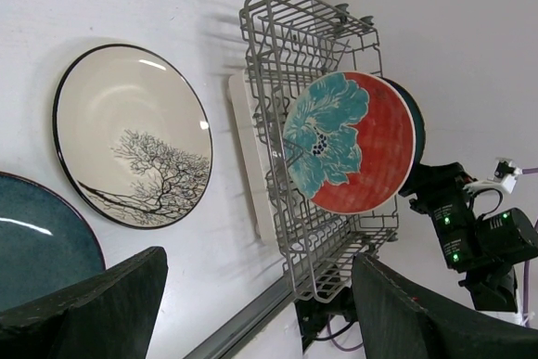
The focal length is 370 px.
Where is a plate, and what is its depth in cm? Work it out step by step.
Position in the image: (133, 138)
Endpoints: (89, 51), (174, 221)
Span in pixels = √((174 − 89)² + (221 − 51)²) = 190 px
Physical span ≈ 20.9 cm
Depth = focal length × physical span / span in pixels = 370 × 20.9 / 190 = 40.7 cm
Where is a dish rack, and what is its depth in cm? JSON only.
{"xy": [301, 39], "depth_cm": 70.1}
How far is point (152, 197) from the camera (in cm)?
44.8
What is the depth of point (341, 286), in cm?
75.6
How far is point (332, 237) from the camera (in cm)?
80.0
